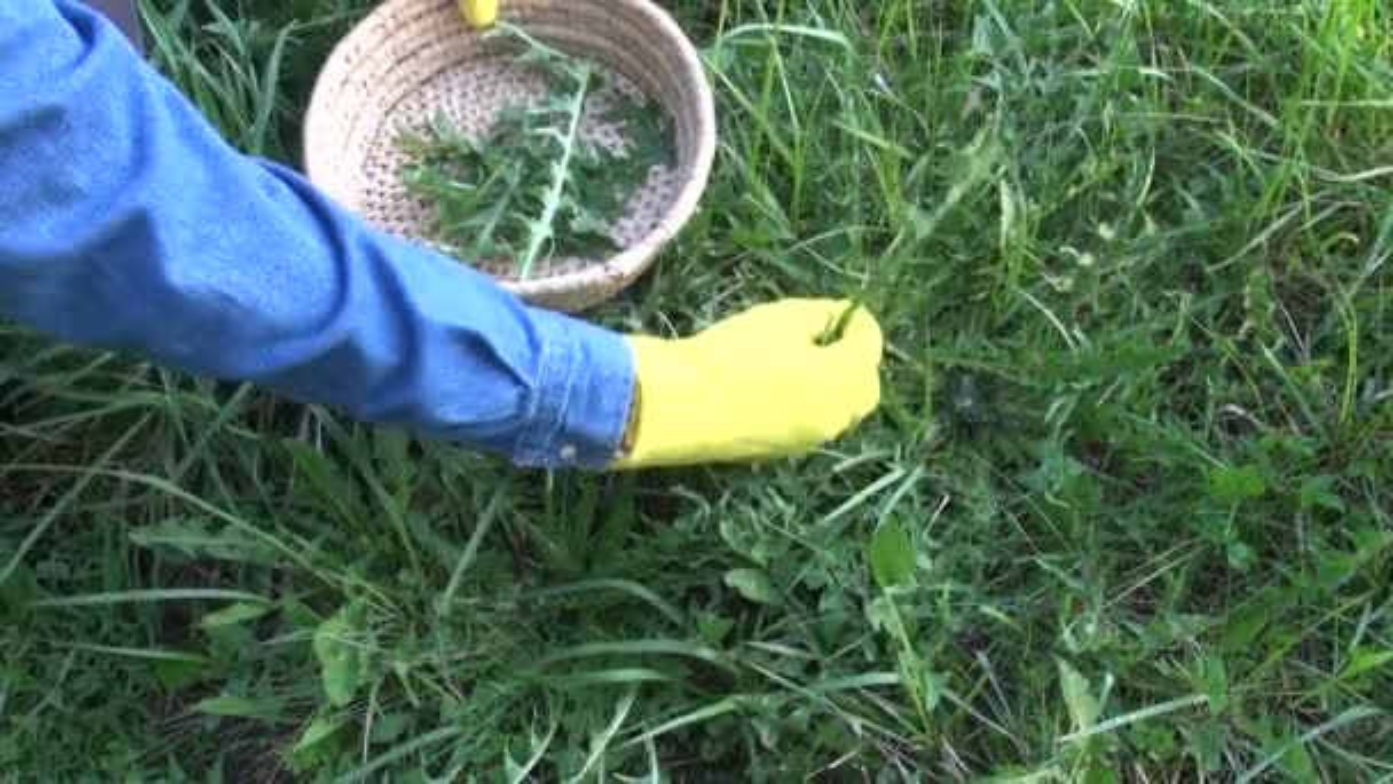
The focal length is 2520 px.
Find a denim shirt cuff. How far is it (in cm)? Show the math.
Pixel: (578, 397)
Endpoints: (567, 466), (589, 324)
Span in the image = √((589 − 567)² + (466 − 324)²) = 144 px
True span ≈ 10.5 cm
Distance from the camera = focal length × true span ÷ span in the image = 2520 × 10.5 ÷ 144 = 183.8 cm
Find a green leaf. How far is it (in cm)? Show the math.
Pixel: (340, 656)
Endpoints: (337, 613), (342, 707)
Span in the image = √((342 − 337)² + (707 − 613)²) = 94 px
True span ≈ 7.0 cm
Distance from the camera = focal length × true span ÷ span in the image = 2520 × 7.0 ÷ 94 = 187.7 cm
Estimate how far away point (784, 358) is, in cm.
191.6
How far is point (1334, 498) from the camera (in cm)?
192.5
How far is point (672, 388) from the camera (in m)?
1.88
